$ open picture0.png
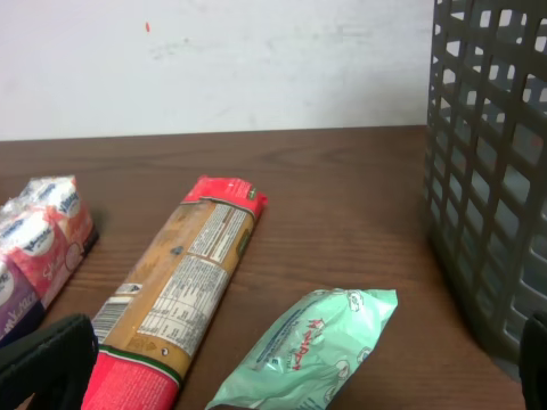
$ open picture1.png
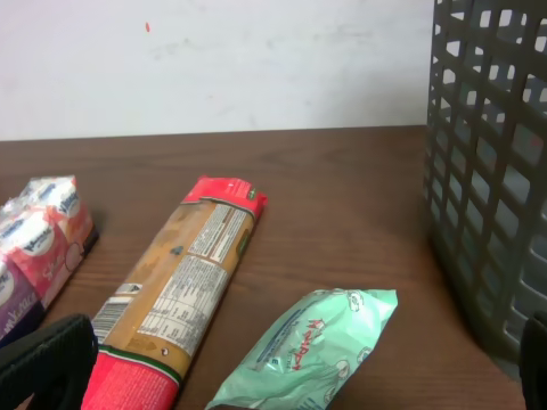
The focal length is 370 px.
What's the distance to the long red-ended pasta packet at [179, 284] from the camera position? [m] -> Around 0.294 m
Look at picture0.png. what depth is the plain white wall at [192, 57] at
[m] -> Around 0.554 m
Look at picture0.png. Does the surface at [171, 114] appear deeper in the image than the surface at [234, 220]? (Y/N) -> Y
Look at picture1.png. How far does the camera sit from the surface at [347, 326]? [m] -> Around 0.242 m
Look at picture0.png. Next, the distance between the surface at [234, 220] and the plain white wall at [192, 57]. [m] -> Around 0.314 m
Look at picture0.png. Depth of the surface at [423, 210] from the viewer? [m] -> Around 0.408 m
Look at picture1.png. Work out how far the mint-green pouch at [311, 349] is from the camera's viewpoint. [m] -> Around 0.223 m
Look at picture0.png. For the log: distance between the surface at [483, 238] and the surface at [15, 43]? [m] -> Around 0.664 m
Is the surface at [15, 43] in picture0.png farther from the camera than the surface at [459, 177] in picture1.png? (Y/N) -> Y
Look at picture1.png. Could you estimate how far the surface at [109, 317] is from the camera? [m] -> Around 0.275 m
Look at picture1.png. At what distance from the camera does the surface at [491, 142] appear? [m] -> Around 0.207 m
